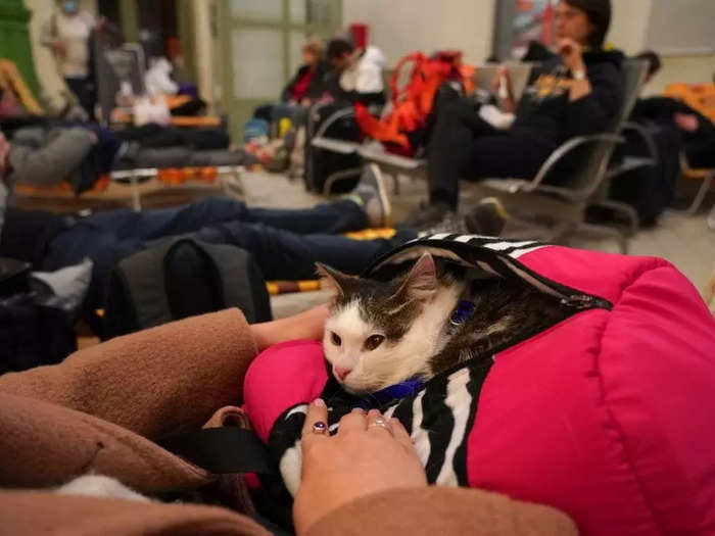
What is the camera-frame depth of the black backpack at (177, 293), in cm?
126.1
